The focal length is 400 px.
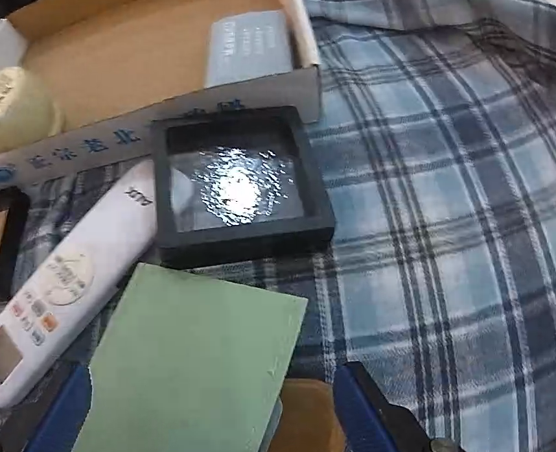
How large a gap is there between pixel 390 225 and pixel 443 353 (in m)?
0.06

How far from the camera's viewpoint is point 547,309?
0.457ft

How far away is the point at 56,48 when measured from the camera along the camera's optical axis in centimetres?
27.7

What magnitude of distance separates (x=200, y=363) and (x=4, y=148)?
17.1 cm

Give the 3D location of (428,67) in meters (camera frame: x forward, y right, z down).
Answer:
(0.212, 0.091, -0.093)

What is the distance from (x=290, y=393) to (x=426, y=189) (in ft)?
0.36

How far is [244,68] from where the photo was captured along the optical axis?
19.8cm

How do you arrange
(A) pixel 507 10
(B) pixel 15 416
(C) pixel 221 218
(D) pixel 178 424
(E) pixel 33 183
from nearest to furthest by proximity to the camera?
(B) pixel 15 416 → (D) pixel 178 424 → (C) pixel 221 218 → (A) pixel 507 10 → (E) pixel 33 183

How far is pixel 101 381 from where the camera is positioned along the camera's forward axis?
12.2 centimetres

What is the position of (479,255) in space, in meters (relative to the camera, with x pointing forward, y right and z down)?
(0.156, 0.087, 0.010)

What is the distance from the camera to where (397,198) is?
174mm

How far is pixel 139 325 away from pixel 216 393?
40 mm

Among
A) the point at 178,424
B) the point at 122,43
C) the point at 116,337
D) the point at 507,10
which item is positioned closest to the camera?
the point at 178,424

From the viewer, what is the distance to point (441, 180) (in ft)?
0.57

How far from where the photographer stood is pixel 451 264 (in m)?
0.16

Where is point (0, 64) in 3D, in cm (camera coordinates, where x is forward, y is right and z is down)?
(25.4, -22.2, -14.3)

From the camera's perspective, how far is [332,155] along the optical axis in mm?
190

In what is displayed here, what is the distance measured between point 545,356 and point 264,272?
0.416 feet

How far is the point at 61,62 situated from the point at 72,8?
0.06 meters

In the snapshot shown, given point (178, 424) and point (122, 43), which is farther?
point (122, 43)

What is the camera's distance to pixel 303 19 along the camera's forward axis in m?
0.18

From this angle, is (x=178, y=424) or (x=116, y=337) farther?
(x=116, y=337)

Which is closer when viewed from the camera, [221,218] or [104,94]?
[221,218]
